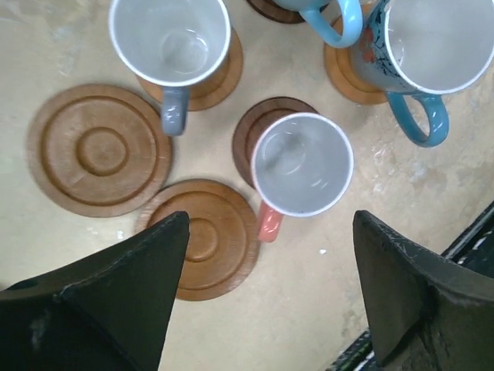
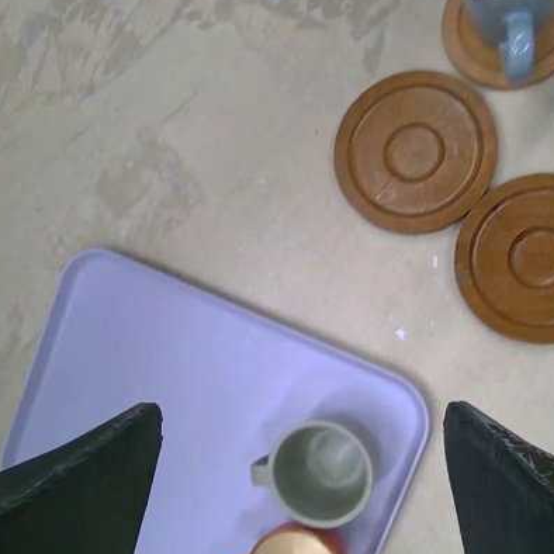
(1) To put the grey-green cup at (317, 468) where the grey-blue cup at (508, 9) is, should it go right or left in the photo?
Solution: right
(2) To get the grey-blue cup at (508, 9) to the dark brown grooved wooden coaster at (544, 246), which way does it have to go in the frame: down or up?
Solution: down
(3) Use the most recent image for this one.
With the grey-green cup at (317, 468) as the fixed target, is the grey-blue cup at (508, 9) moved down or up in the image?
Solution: down
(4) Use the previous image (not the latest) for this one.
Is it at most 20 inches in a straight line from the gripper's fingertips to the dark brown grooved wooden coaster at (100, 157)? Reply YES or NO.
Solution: YES
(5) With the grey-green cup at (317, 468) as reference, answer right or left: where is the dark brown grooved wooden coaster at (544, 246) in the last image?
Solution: right
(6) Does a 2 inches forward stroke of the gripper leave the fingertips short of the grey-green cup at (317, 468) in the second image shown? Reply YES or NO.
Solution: YES
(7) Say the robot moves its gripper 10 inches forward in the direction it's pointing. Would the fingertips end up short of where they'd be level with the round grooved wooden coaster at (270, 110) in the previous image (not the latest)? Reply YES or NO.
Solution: NO
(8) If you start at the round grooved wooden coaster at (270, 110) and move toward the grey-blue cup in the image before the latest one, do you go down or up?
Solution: up
